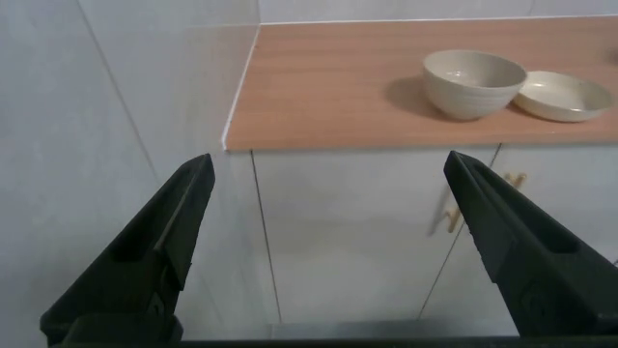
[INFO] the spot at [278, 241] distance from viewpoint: 59.6 centimeters
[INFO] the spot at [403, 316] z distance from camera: 89.8 centimeters
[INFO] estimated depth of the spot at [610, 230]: 63.0 centimeters
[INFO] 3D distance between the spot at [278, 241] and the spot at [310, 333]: 49.6 centimeters
